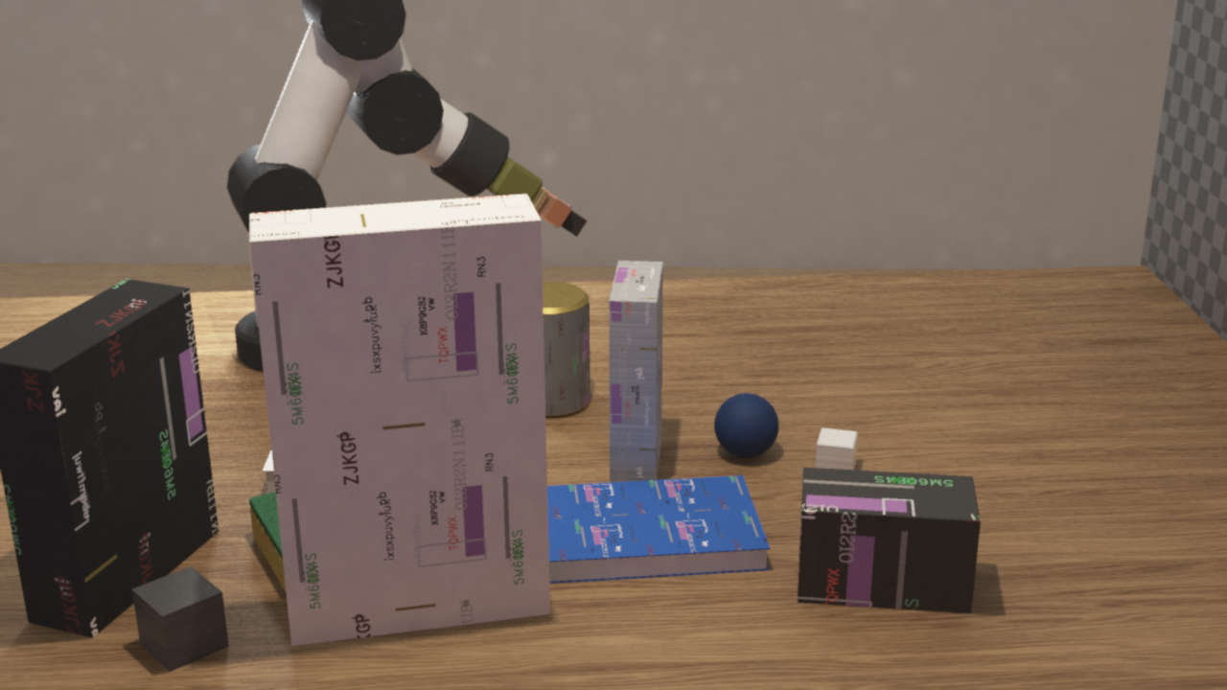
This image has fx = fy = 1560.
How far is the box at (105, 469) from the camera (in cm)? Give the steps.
Physical size ≈ 23.0 cm
Opposite edges: (85, 301), (123, 611)
Size in pixels = sqrt((123 - 85)^2 + (611 - 301)^2) = 312 px
Distance = focal length * physical size / size in pixels = 1560 * 23.0 / 312 = 115.0 cm
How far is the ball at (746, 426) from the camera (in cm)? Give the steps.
Physical size ≈ 5.5 cm
Opposite edges: (746, 393), (746, 457)
Size in pixels = 457 - 393 = 64 px
Distance = focal length * physical size / size in pixels = 1560 * 5.5 / 64 = 134.1 cm
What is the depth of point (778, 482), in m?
1.333
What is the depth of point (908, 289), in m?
1.739
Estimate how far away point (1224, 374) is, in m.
1.531
